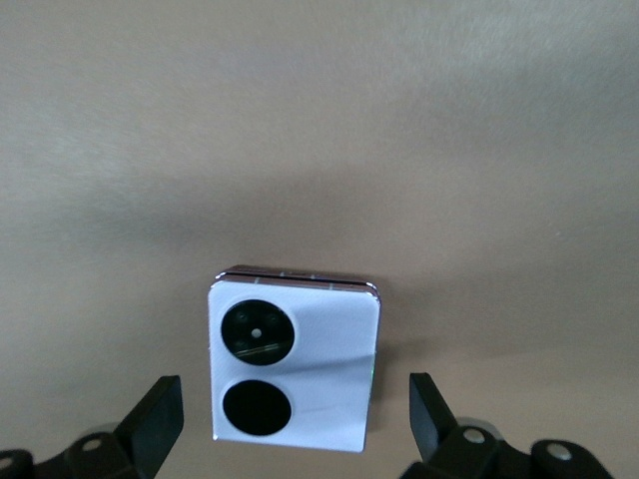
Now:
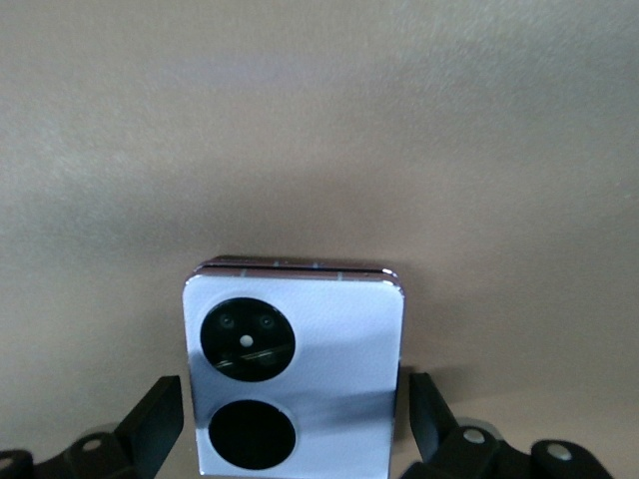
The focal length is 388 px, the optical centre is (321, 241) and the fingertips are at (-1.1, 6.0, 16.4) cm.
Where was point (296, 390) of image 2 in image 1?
[293, 374]
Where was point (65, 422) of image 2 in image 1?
[93, 384]
